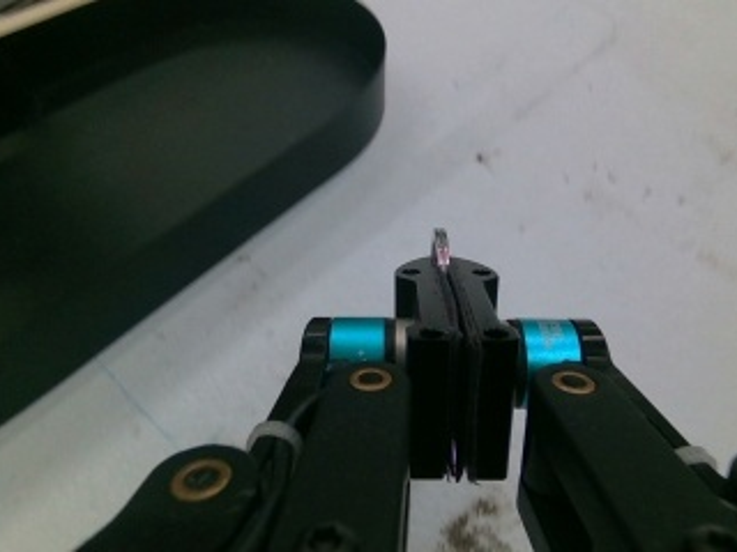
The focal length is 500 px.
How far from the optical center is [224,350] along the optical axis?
17.5 cm

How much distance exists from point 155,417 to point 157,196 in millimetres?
98

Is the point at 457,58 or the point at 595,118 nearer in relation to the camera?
the point at 595,118

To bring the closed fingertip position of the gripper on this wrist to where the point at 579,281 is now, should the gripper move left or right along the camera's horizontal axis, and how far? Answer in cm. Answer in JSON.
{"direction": "right", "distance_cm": 6.5}

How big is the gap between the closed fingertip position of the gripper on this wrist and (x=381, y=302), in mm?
71

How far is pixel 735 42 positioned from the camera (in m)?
0.281

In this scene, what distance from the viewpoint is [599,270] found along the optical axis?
19.0cm

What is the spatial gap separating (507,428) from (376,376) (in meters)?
0.025

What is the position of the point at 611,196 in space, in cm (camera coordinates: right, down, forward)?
(10.6, -3.5, 21.2)

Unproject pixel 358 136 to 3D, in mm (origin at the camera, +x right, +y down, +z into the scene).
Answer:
(-4, -61, 220)

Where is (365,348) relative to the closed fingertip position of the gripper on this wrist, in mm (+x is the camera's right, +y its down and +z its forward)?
(-16, 5, -28)

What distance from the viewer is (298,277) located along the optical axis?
0.629ft

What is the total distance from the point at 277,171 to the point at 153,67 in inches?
5.20

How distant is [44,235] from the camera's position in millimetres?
205

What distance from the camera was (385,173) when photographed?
0.223m

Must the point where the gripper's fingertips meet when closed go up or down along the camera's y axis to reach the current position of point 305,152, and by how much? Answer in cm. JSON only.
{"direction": "up", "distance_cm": 5.6}

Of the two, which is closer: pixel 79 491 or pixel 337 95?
pixel 79 491

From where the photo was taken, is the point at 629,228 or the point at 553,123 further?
the point at 553,123

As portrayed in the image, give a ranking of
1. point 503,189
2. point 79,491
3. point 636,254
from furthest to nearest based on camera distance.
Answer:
1. point 503,189
2. point 636,254
3. point 79,491

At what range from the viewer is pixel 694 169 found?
221 mm

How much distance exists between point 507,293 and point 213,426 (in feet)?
0.367

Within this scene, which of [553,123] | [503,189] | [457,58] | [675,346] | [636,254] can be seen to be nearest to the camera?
[675,346]

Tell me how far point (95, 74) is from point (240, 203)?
146 mm

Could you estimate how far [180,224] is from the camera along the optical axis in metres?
0.169

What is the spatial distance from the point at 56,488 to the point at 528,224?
186 millimetres

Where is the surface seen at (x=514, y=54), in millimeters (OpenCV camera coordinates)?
(83, -125, 277)

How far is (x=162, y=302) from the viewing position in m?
0.185
